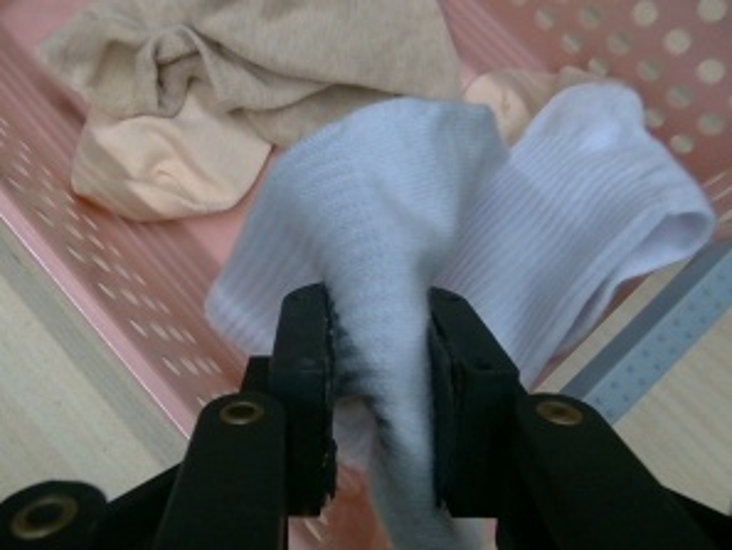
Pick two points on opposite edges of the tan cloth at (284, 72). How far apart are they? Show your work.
Physical size ≈ 16.6 cm
Edge pixels: (55, 72), (459, 72)
Apparent size = 459 − 55 = 404 px
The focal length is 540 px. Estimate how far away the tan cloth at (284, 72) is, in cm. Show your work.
Distance = focal length × physical size ÷ apparent size = 540 × 16.6 ÷ 404 = 22.2 cm
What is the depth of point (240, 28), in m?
0.210
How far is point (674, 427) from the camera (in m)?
0.216
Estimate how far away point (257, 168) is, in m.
0.227
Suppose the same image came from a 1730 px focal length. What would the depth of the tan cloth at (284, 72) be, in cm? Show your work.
Distance = focal length × physical size ÷ apparent size = 1730 × 16.6 ÷ 404 = 71.1 cm
